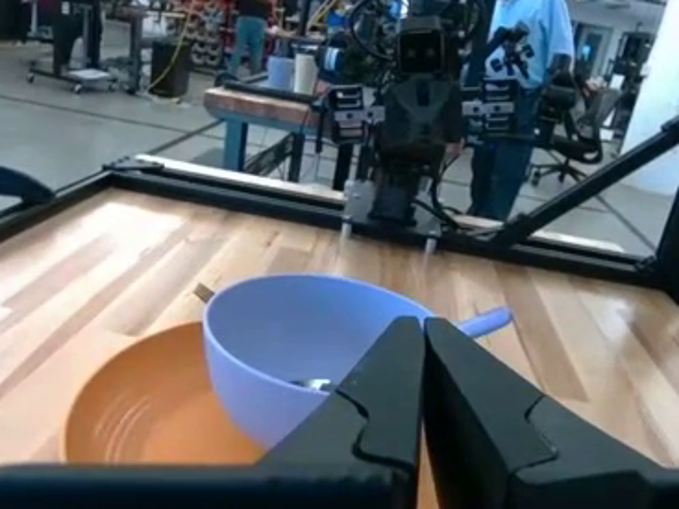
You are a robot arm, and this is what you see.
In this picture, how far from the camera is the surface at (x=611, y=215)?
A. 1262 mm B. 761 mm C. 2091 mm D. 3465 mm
D
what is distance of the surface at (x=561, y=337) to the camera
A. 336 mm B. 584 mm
B
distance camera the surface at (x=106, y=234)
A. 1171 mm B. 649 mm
B
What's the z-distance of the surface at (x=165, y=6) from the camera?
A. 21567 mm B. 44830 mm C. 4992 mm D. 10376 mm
C
